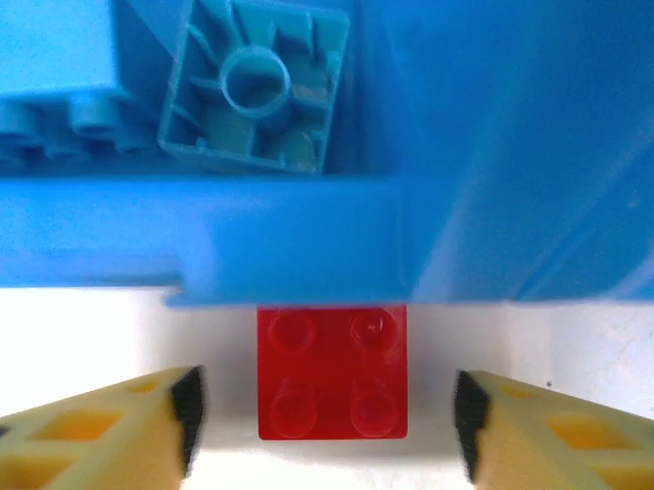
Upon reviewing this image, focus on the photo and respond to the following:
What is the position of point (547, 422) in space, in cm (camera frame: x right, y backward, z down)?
(3.8, -6.9, 3.1)

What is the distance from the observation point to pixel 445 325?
0.335 feet

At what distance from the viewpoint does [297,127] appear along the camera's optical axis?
3.58 inches

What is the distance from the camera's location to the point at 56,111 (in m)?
0.074

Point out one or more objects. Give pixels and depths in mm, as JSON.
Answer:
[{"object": "tray", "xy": [307, 240], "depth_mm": 53}, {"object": "red lego", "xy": [332, 373], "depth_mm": 85}]

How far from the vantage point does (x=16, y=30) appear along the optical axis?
0.068 metres

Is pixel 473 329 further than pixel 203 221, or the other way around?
pixel 473 329

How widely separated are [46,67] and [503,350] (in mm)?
115

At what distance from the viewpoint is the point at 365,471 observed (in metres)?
0.102

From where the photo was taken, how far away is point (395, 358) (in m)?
0.084

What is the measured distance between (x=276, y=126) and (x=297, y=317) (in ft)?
0.136

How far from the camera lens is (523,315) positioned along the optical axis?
4.03 inches

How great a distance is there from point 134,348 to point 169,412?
0.033m

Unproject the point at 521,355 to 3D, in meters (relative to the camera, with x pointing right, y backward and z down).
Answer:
(0.050, -0.102, 0.028)

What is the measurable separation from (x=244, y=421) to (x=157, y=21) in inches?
4.08

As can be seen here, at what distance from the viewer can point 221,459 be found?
0.102 metres
